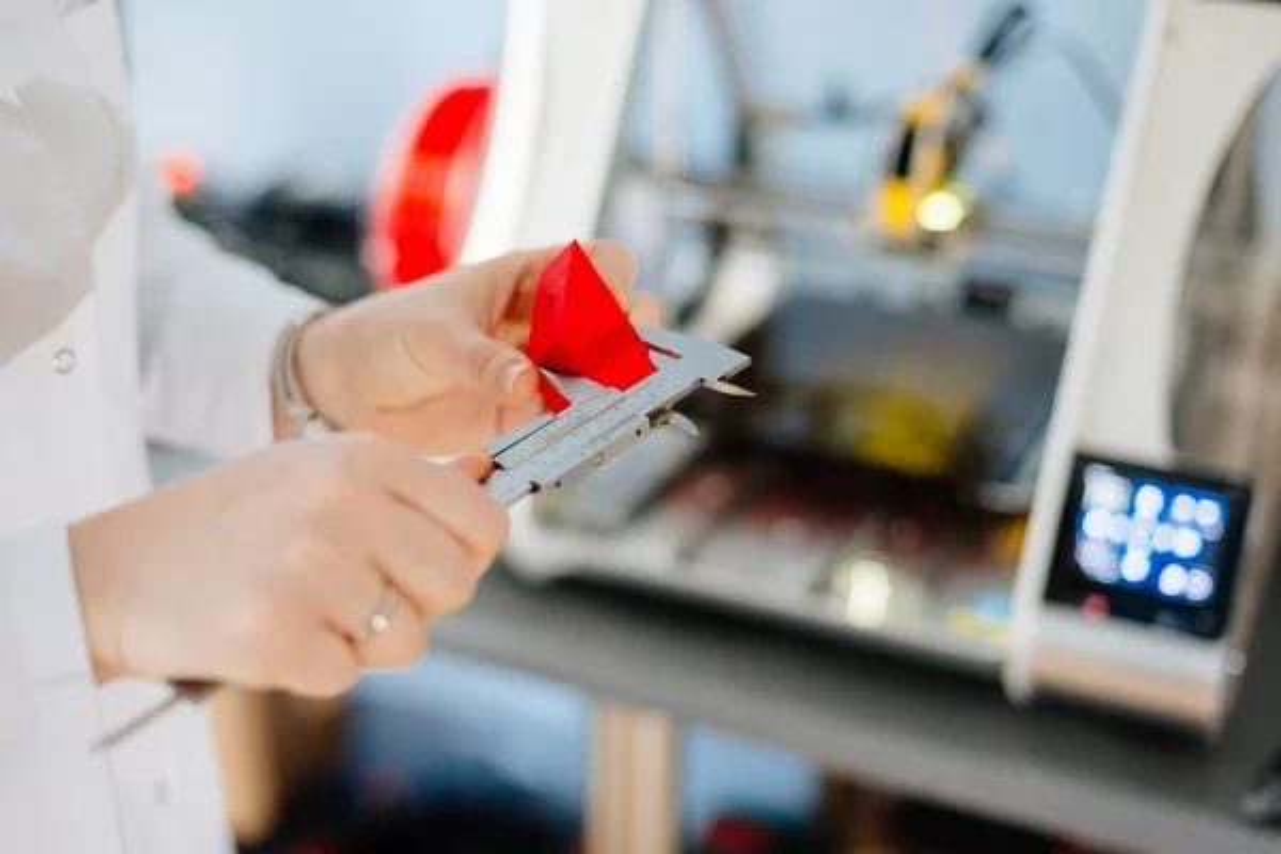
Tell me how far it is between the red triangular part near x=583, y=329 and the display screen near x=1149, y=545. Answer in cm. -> 53.9
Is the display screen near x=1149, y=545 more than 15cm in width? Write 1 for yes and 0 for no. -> 0
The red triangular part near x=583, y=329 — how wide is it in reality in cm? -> 4.4
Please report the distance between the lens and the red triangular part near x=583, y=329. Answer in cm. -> 86.9
